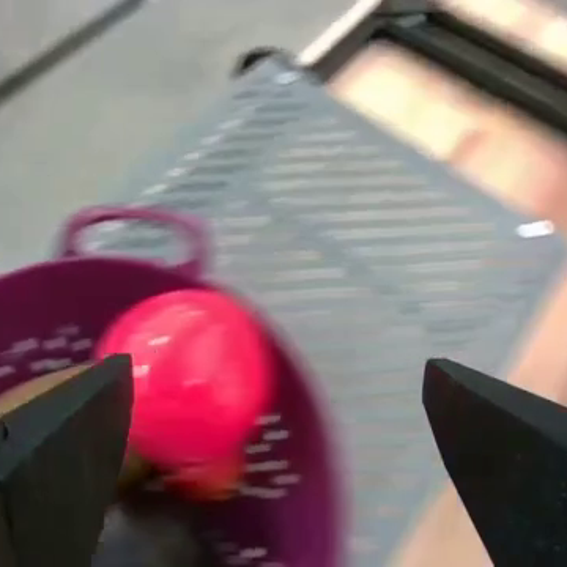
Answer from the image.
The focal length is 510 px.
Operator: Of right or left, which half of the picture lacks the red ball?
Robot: right
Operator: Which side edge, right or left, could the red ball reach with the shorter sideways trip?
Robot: left
